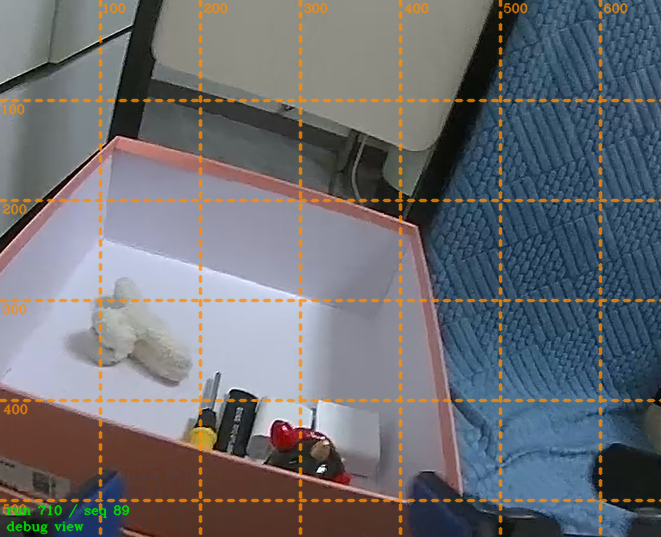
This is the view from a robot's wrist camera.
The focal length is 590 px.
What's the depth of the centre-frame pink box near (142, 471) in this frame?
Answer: 29.0 cm
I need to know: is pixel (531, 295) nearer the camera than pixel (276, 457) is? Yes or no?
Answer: No
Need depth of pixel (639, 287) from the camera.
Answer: 60.6 cm
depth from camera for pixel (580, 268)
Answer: 60.5 cm
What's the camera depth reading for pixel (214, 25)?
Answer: 55.7 cm
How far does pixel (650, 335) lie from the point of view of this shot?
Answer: 62.7 cm
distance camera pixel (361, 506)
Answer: 29.7 cm
